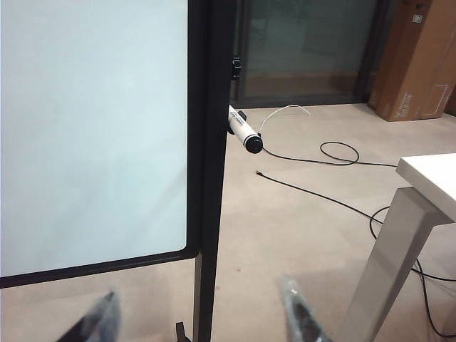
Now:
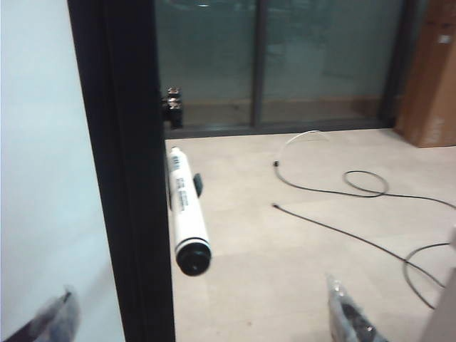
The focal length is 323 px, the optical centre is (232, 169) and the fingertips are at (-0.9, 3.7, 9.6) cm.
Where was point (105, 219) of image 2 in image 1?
[188, 129]
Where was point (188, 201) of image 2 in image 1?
[243, 121]
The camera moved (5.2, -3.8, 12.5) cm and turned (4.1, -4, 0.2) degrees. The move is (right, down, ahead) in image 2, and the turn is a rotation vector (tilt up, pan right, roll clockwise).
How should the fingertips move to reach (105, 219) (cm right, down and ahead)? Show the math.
Match in image 1: (188, 129)
Lens distortion: small
Without the rotation = (188, 129) rotated by (-4.1, 4, -0.2) degrees = (211, 153)
Parallax in x = 211 − 105 = 106 px
Pixels from centre = 211 − 232 = -21 px
Depth = (focal length × move right − pixels from centre × move ahead) ÷ parallax = (323 × 5.2 − (-21) × 12.5) ÷ 106 = (1679.6 − (-262.5)) ÷ 106 = 1942.1 ÷ 106 = 18.3 cm
Right of the camera = (x − centre x) × depth ÷ focal length = (105 − 232) × 18.3 ÷ 323 = -7.2 cm
Down from the camera = (y − centre y) × depth ÷ focal length = (219 − 169) × 18.3 ÷ 323 = 2.8 cm
Offset = (right, down, depth) − fingertips = (-7.2, 2.8, 18.3) − (-0.9, 3.7, 9.6) = (-6.3, -0.9, 8.7) cm
Between the fingers? no
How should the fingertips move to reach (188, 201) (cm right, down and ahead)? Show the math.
Match in image 1: (243, 121)
Lens distortion: small
Without the rotation = (243, 121) rotated by (-4.1, 4, -0.2) degrees = (265, 144)
Parallax in x = 265 − 188 = 77 px
Pixels from centre = 265 − 232 = 33 px
Depth = (focal length × move right − pixels from centre × move ahead) ÷ parallax = (323 × 5.2 − 33 × 12.5) ÷ 77 = (1679.6 − 412.5) ÷ 77 = 1267.1 ÷ 77 = 16.5 cm
Right of the camera = (x − centre x) × depth ÷ focal length = (188 − 232) × 16.5 ÷ 323 = -2.2 cm
Down from the camera = (y − centre y) × depth ÷ focal length = (201 − 169) × 16.5 ÷ 323 = 1.6 cm
Offset = (right, down, depth) − fingertips = (-2.2, 1.6, 16.5) − (-0.9, 3.7, 9.6) = (-1.3, -2.1, 6.9) cm
Between the fingers? no
